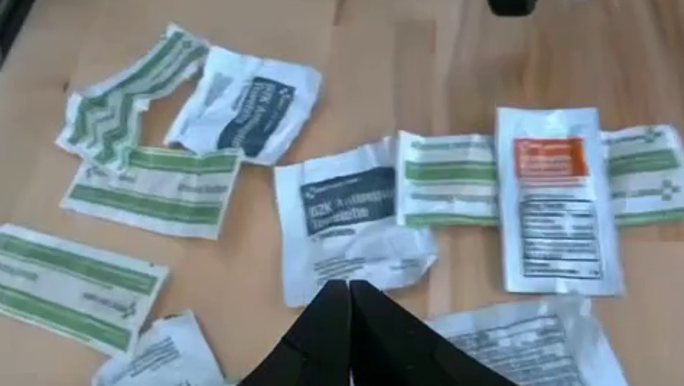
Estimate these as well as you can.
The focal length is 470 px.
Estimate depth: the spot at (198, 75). about 20.3 cm
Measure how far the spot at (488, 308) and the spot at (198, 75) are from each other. about 15.0 cm
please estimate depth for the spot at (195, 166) about 17.8 cm
